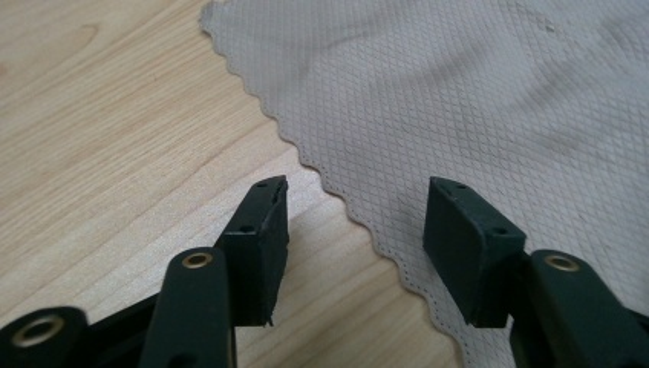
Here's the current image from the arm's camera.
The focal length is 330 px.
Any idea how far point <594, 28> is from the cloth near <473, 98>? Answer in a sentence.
Point <594, 28> and the cloth near <473, 98> sit about 6.7 cm from each other.
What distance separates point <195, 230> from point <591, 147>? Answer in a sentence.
A straight line from point <195, 230> to point <591, 147> would be 14.2 cm long.
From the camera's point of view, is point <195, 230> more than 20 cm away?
no
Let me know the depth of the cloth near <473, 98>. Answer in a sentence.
The cloth near <473, 98> lies at roughly 13.0 cm from the camera.
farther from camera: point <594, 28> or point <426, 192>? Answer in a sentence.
From the camera's viewpoint, the farther of point <594, 28> and point <426, 192> is point <594, 28>.
